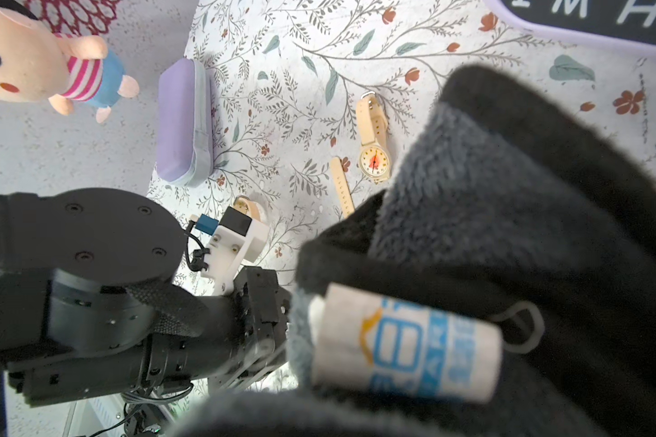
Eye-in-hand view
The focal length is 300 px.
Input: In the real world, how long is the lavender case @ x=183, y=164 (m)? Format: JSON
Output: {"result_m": 0.179}
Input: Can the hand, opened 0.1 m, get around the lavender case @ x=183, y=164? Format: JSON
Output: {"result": true}
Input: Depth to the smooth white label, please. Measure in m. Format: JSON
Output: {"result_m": 0.059}
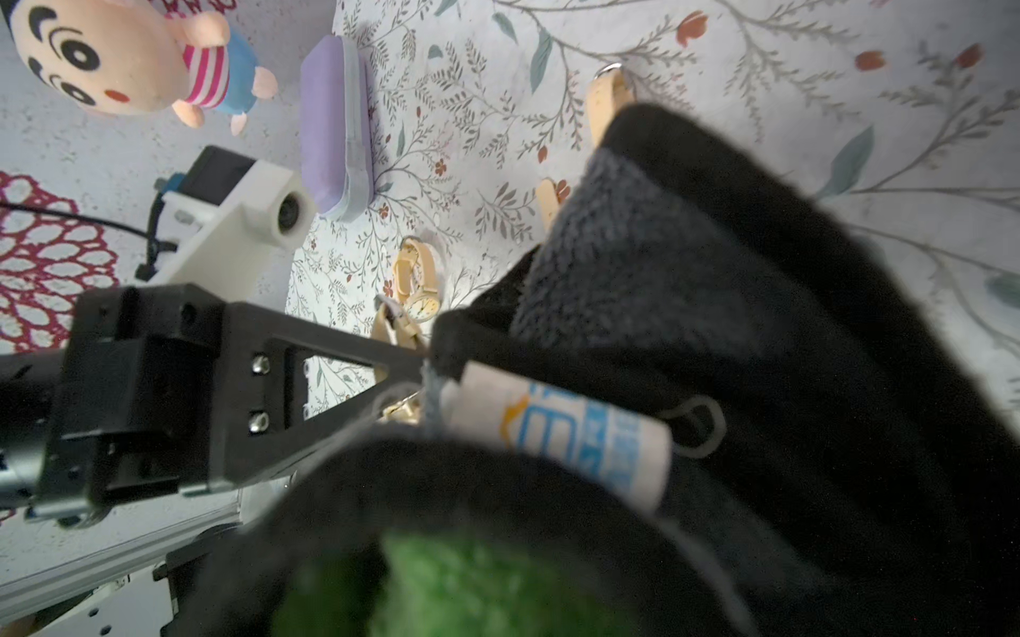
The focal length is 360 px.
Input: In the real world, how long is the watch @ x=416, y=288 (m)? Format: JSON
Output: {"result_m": 0.074}
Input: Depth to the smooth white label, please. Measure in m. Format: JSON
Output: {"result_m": 0.059}
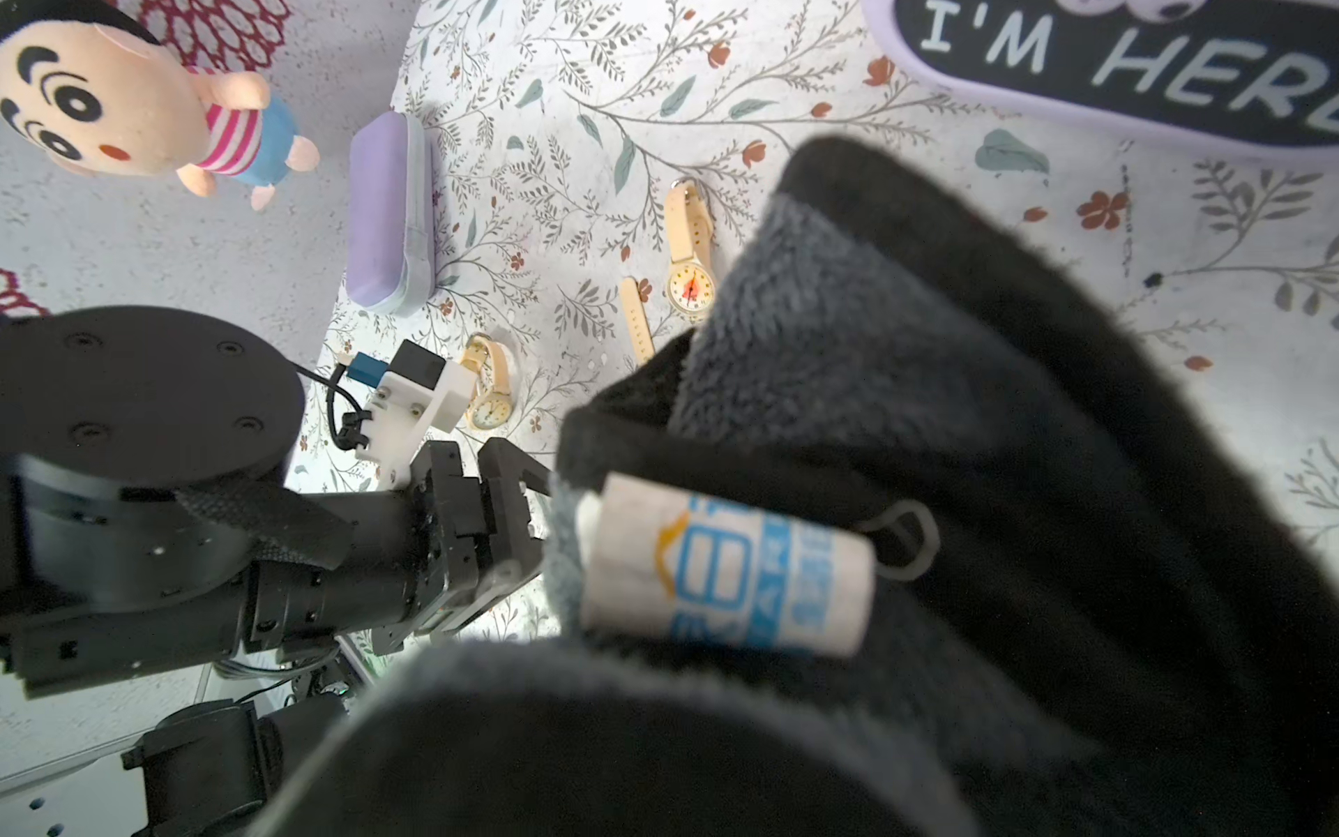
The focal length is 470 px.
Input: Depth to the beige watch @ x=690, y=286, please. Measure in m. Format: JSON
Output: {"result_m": 0.282}
